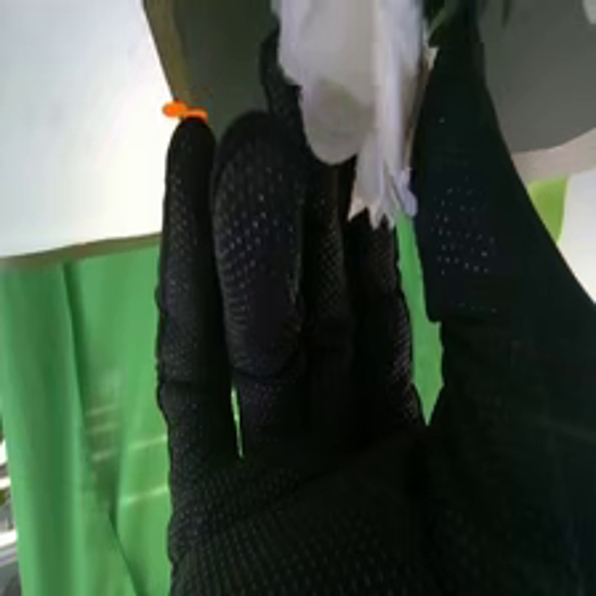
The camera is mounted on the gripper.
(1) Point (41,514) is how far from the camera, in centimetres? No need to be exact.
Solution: About 105 centimetres from the camera.
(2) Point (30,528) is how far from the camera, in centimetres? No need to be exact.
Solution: About 104 centimetres from the camera.
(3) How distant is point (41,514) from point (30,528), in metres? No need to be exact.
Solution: The distance is about 0.04 metres.
